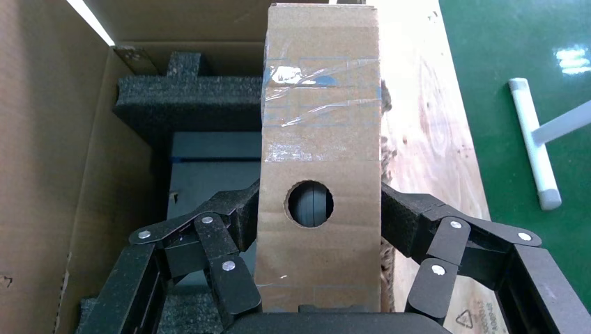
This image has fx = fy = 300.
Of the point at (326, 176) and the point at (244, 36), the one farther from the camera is the point at (244, 36).
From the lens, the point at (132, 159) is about 439 millimetres away.
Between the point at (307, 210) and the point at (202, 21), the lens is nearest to the point at (307, 210).
